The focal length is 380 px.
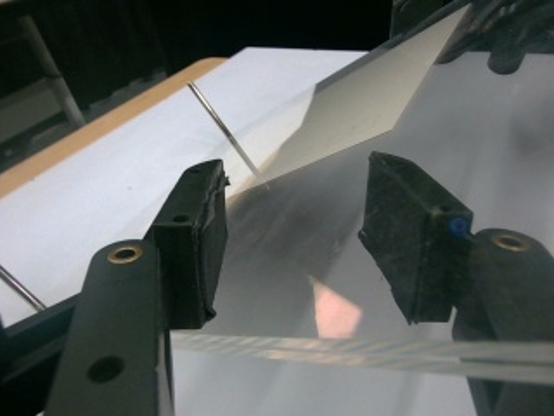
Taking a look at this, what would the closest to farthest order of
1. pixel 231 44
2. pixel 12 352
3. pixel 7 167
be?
pixel 12 352 → pixel 231 44 → pixel 7 167

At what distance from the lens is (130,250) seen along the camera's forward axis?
0.080m

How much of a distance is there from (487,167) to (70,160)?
40.9cm

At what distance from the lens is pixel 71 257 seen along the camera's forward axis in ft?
0.922

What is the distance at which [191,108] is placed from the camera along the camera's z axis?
472 mm

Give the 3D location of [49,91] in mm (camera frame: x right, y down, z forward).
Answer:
(-1035, -532, 1697)

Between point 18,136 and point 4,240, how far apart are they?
5.410 feet

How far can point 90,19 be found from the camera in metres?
2.167

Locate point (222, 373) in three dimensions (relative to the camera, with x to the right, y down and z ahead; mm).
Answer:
(-28, 85, 193)

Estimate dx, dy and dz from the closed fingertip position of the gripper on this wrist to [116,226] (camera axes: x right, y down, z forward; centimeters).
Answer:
(-13.4, 1.9, 19.6)

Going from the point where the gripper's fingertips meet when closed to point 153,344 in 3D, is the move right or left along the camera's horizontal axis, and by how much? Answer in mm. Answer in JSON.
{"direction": "left", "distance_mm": 23}

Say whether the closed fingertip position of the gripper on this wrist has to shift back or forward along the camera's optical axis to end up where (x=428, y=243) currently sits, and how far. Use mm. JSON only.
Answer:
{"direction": "back", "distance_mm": 31}

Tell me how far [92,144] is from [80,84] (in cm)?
214.6

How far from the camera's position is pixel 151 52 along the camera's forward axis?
8.618 feet

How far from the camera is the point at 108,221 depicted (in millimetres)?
311

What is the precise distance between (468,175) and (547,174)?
57 millimetres

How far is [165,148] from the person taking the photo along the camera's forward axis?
399 mm

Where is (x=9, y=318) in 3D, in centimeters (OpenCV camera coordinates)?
(-17.4, 7.2, 24.3)

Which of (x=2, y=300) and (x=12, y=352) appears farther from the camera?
(x=2, y=300)

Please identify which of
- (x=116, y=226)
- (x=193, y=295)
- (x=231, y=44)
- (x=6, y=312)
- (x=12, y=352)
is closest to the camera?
(x=12, y=352)

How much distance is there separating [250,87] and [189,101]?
8.2cm

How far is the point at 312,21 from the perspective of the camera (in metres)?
1.001

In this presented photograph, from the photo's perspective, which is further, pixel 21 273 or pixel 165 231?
pixel 21 273

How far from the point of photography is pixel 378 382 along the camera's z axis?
7.06 inches

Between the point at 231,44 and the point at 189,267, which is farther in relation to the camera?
the point at 231,44

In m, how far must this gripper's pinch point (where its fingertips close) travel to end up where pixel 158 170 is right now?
0.284

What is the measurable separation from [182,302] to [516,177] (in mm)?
287
